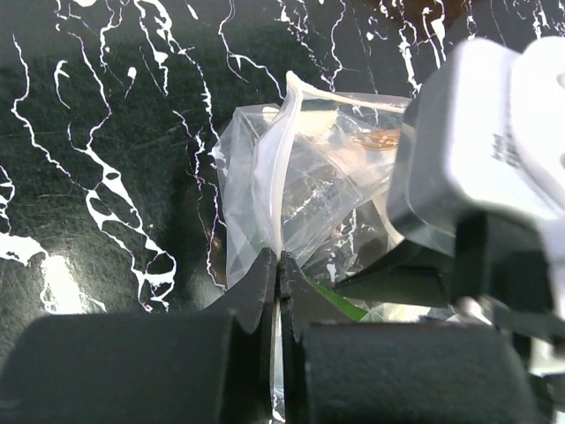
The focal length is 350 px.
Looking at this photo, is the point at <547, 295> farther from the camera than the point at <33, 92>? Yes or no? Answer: no
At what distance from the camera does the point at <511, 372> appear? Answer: about 3.2 centimetres
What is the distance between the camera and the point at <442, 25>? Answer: about 31.3 centimetres
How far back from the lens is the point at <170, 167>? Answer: about 22.0 centimetres
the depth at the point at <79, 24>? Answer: about 20.2 centimetres
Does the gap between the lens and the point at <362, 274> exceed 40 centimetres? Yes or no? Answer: no
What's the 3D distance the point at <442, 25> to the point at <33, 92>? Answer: about 32.9 centimetres
